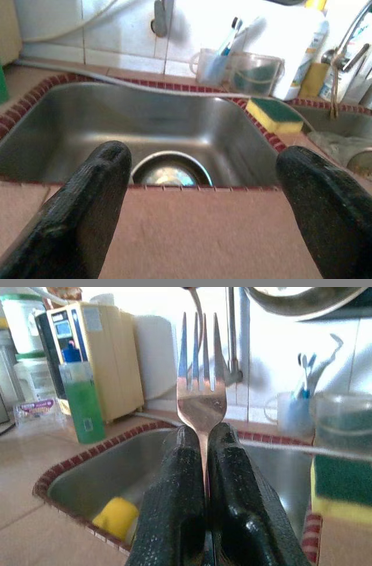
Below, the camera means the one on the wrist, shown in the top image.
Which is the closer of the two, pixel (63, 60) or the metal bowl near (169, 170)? The metal bowl near (169, 170).
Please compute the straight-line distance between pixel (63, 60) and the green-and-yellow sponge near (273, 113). 47.1 cm.
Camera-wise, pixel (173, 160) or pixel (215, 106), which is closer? Pixel (173, 160).
